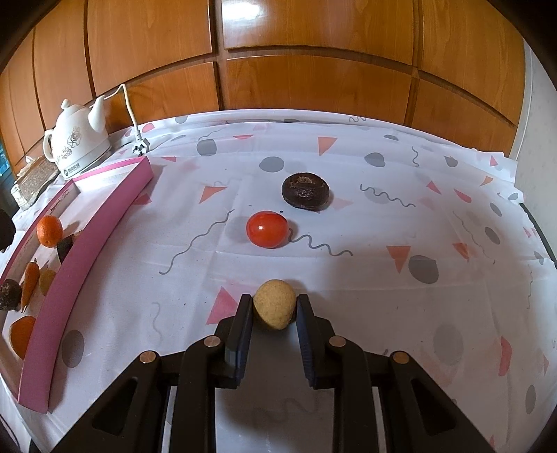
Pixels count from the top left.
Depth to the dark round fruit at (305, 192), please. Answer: 18.1 cm
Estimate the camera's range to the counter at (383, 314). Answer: 11.8 cm
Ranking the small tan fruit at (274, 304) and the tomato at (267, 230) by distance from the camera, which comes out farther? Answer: the tomato
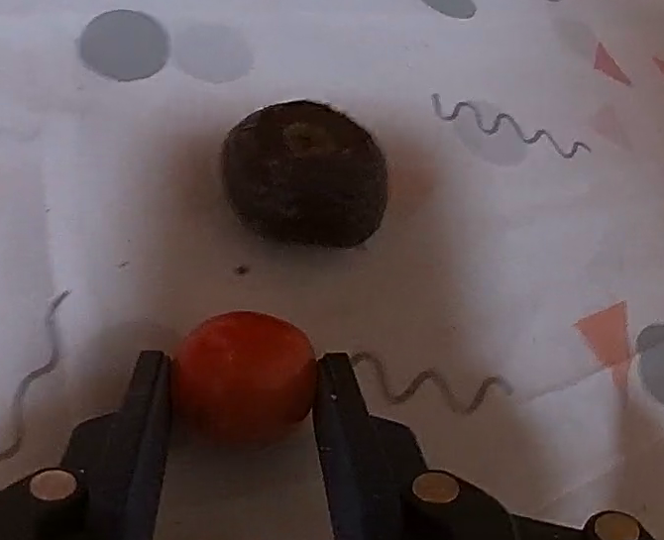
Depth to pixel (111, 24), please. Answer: 18.0 cm
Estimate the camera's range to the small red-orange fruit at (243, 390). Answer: 10.9 cm
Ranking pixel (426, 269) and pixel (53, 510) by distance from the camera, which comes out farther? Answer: pixel (426, 269)
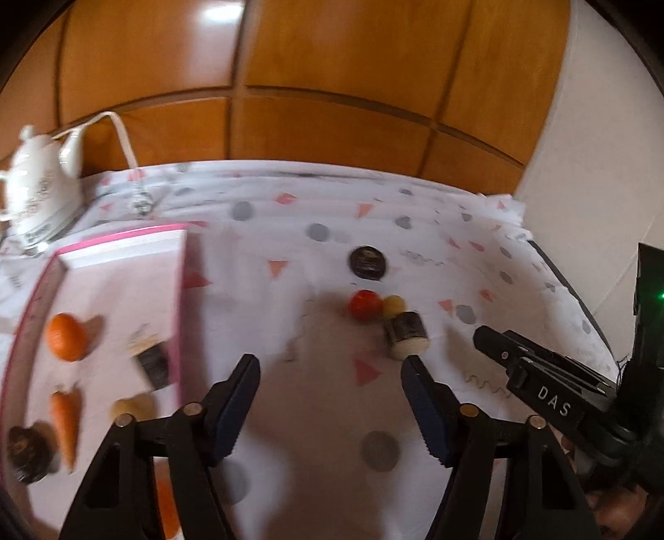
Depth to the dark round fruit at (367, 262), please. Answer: 25.9 cm
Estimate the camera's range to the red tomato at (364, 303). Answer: 21.7 cm
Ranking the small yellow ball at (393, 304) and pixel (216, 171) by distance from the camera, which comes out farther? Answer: pixel (216, 171)
